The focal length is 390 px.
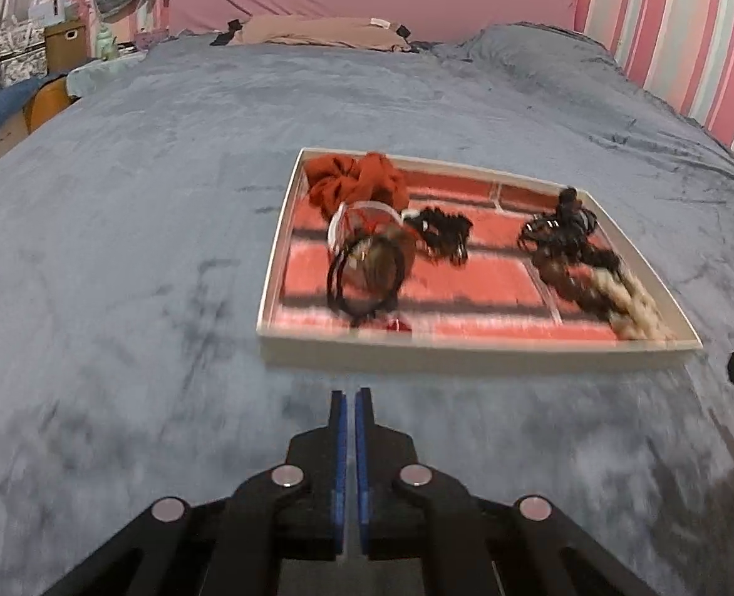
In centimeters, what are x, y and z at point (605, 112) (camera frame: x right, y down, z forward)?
(60.8, -46.5, 75.7)

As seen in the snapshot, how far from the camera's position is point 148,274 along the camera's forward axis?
24.6 cm

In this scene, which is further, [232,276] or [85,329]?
[232,276]

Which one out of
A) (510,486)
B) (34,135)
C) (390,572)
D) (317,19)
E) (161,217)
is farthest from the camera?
(317,19)

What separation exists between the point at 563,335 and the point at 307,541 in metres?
0.25

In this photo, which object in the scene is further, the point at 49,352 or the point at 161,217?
the point at 161,217

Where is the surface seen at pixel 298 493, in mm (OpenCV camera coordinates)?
(-14, 42, 74)

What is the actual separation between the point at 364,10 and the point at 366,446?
5.971 feet

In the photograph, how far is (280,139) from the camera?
0.45 metres

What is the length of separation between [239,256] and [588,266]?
0.30 metres

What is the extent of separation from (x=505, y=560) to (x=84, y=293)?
0.937 feet

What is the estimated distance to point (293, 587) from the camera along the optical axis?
125 millimetres

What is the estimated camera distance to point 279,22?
124.1cm

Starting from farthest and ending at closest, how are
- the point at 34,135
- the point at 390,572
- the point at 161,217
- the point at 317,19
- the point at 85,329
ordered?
the point at 317,19 → the point at 34,135 → the point at 161,217 → the point at 85,329 → the point at 390,572

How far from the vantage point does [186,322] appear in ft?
0.72

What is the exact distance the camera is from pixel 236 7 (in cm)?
126.4

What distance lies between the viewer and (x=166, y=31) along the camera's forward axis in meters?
1.27

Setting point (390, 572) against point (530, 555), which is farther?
point (390, 572)

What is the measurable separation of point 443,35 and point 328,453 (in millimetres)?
1878

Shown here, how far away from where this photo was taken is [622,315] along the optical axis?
0.26 m

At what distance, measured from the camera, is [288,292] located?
25.4cm

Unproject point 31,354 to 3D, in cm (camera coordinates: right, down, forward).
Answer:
(-21.5, 3.7, 17.7)

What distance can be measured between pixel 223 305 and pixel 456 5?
1837 millimetres
